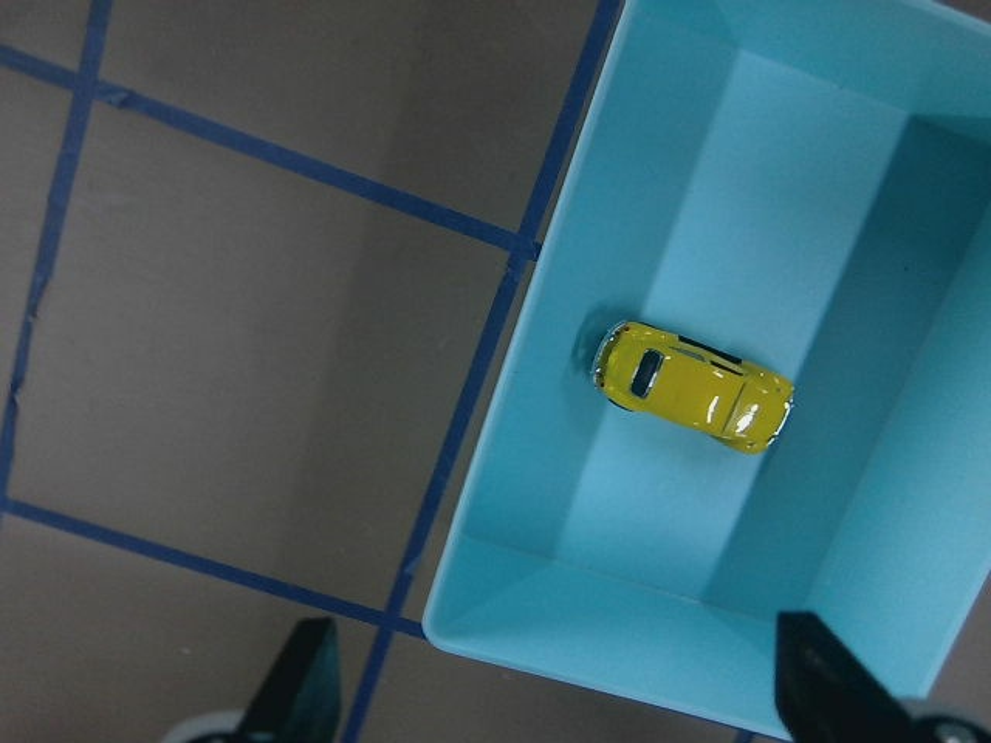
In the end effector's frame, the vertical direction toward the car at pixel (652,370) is up.
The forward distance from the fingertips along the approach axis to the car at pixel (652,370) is 0.214m.
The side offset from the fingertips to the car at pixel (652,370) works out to 0.066m right.
